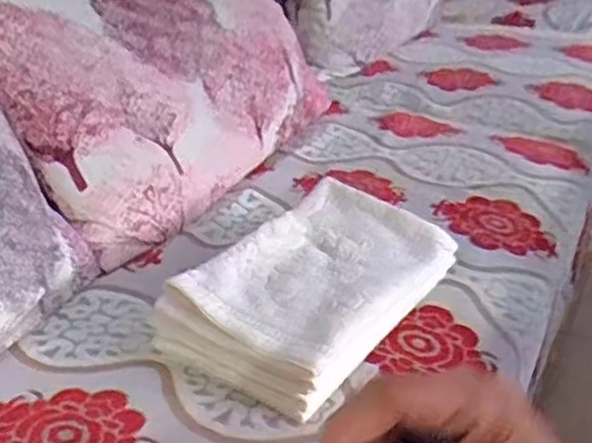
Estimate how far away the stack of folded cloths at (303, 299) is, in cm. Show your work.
Edges: (380, 200), (211, 378)
Actual size ~ 27.0 cm
Size in the image = sqrt((380 - 211)**2 + (378 - 200)**2) = 245 px
Focal length ~ 690 px
Depth = focal length * actual size / size in the image = 690 * 27.0 / 245 = 76.0 cm
